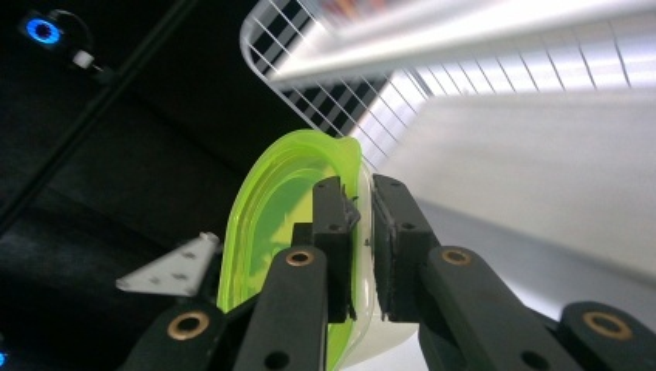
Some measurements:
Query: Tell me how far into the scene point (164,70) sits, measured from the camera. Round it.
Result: 110 centimeters
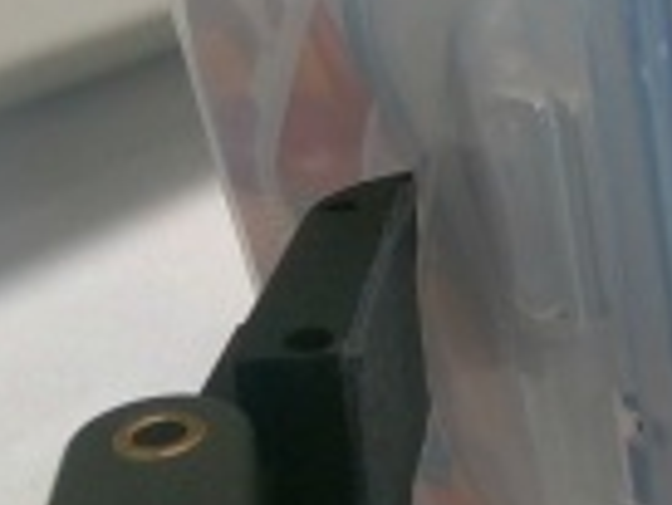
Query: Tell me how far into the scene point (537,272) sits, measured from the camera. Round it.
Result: 11 centimeters
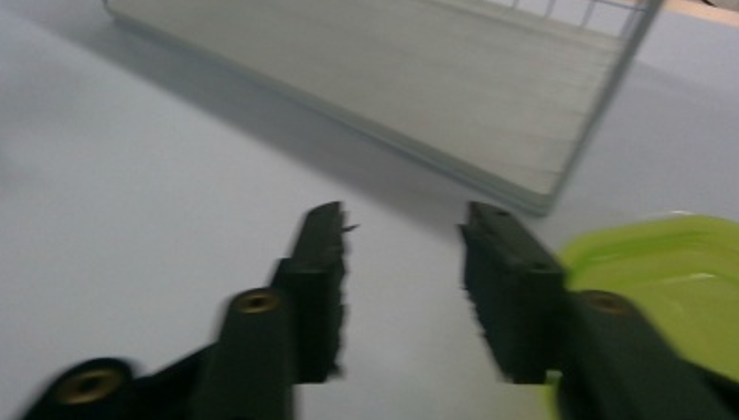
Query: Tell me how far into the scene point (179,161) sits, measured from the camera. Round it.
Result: 26 centimeters
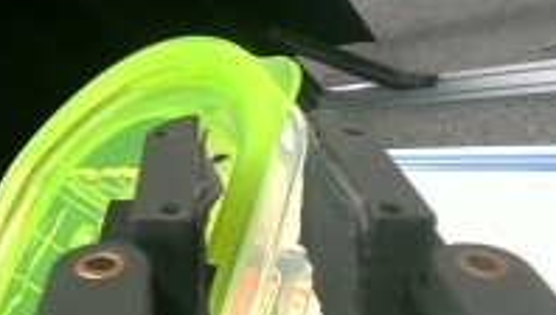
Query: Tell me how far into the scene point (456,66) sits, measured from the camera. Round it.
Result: 158 centimeters
